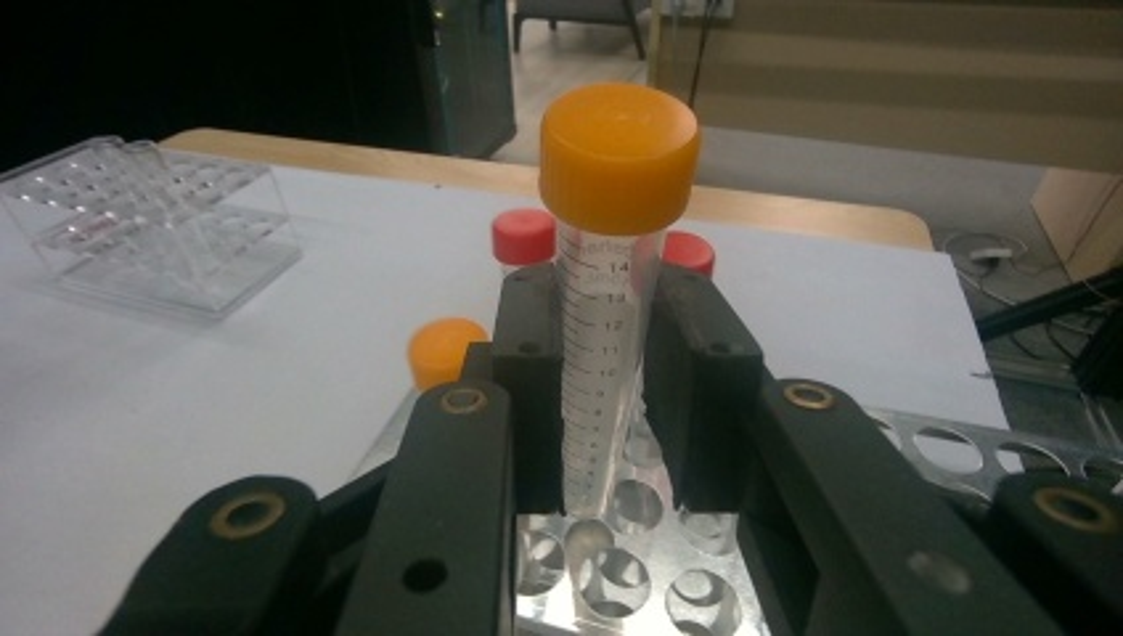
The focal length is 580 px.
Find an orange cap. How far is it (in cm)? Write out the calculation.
Pixel: (621, 139)
Edges: (541, 159), (695, 159)
Size in the image = 695 − 541 = 154 px
Real size ≈ 1.8 cm
Depth = focal length × real size / size in the image = 580 × 1.8 / 154 = 6.8 cm
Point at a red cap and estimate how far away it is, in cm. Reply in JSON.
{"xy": [684, 245], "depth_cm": 16.4}
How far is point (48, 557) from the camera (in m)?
0.241
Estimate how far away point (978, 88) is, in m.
1.256
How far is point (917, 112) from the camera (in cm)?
132.3
